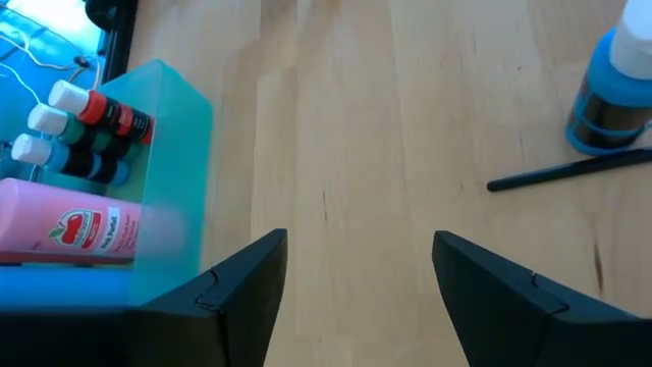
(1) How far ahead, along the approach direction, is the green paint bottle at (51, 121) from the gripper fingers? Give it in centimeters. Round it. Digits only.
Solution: 23
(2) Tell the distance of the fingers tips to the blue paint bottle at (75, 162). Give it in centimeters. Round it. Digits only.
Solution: 37
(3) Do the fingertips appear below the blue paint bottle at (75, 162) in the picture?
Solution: yes
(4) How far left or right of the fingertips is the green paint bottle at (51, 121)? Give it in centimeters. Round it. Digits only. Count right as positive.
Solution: -28
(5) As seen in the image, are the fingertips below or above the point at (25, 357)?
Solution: above
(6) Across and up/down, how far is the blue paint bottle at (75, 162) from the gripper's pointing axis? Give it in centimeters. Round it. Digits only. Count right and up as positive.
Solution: -28, -4
